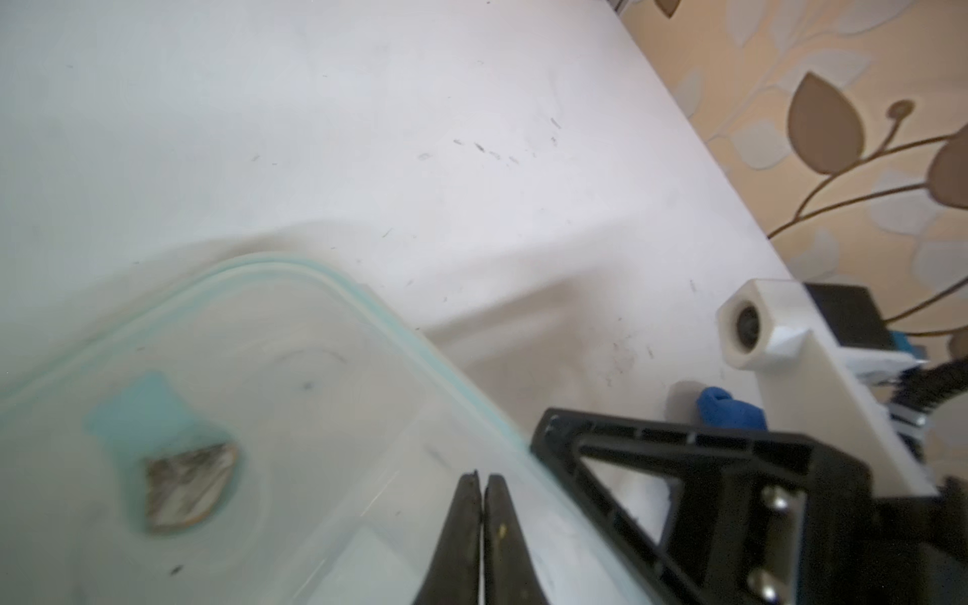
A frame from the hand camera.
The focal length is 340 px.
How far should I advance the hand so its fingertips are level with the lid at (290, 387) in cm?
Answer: Approx. 7 centimetres
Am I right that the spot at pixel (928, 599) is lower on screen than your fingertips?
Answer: Yes
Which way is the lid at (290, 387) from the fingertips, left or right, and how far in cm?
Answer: 9 centimetres left
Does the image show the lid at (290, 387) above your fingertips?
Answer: Yes
